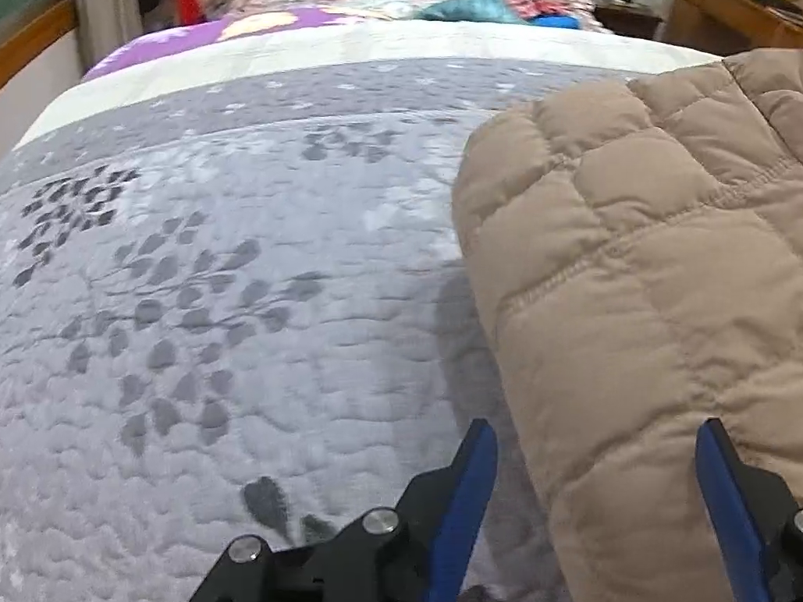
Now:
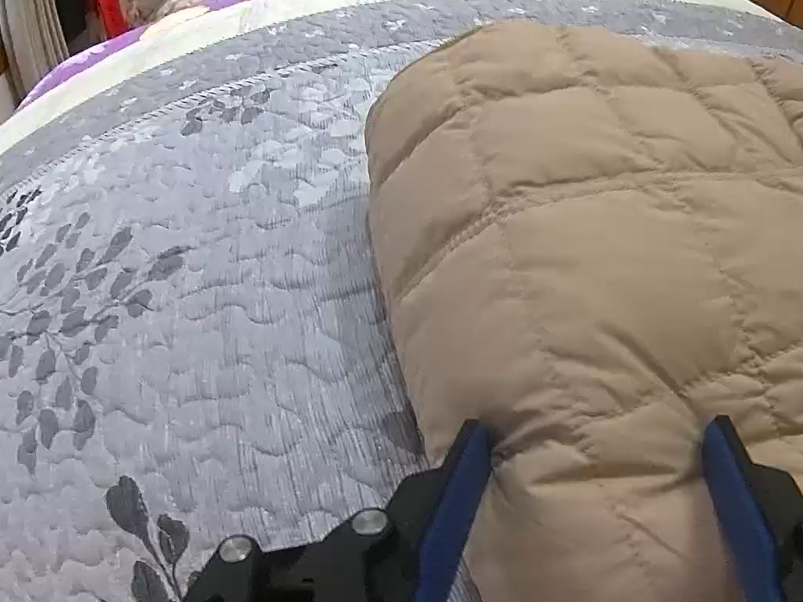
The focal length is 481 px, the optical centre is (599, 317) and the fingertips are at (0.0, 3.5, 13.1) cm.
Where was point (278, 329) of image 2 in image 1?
[429, 367]
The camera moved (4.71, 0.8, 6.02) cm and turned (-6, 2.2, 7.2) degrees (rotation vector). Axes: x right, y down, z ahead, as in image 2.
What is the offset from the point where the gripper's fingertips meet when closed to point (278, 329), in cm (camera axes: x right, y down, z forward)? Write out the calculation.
Match in image 1: (429, 367)
Lens distortion: too large to triangulate
Depth by eye ≈ 17.9 cm
Right of the camera ≈ -14.3 cm
Down from the camera ≈ 0.5 cm
From the fingertips = (right, down, depth) - fingertips = (-14.3, 0.5, 17.9) - (0.0, 3.5, 13.1) = (-14.3, -3.0, 4.8) cm
Between the fingers? no
